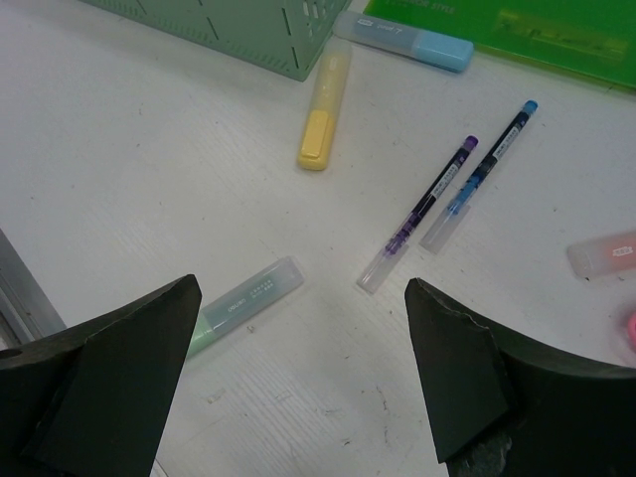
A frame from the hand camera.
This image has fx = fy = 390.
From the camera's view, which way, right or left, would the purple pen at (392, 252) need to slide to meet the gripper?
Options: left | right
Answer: left
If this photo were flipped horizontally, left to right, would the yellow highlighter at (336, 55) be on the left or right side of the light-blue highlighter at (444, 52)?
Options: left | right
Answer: right
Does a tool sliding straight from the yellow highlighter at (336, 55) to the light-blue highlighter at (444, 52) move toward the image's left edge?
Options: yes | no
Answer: no
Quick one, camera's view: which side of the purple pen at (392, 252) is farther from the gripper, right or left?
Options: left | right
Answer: right
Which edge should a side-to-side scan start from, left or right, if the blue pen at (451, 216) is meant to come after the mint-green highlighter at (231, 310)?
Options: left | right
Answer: left
